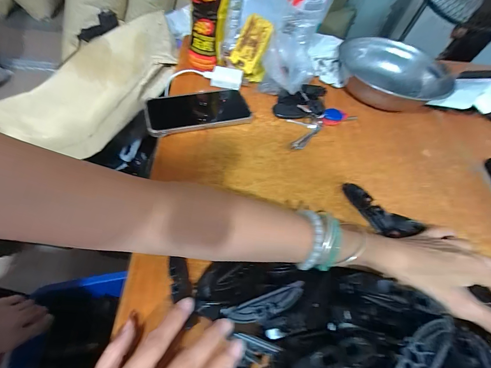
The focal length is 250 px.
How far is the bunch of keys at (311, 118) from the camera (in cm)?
42.8
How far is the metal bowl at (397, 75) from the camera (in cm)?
49.0
